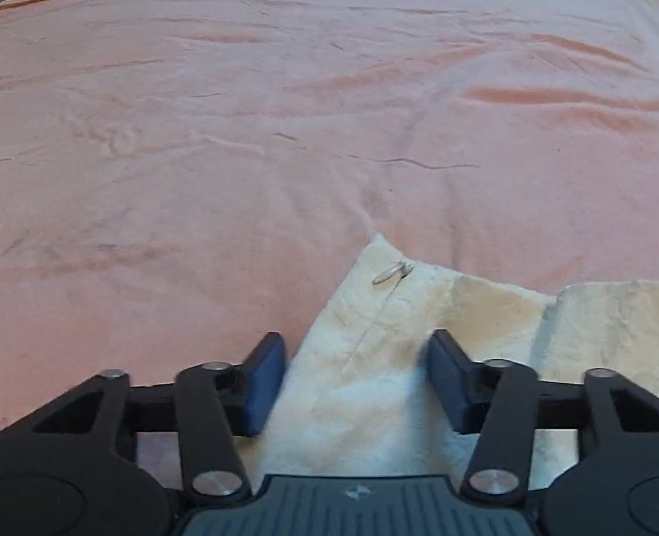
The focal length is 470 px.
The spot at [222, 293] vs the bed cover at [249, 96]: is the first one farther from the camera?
Nope.
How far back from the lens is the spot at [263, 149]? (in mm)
223 mm.
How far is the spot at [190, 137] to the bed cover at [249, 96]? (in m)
0.047 m.
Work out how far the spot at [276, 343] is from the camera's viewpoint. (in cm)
12.2 cm.
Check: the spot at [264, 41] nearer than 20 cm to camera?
Nope.
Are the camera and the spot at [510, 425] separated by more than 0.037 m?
Yep.
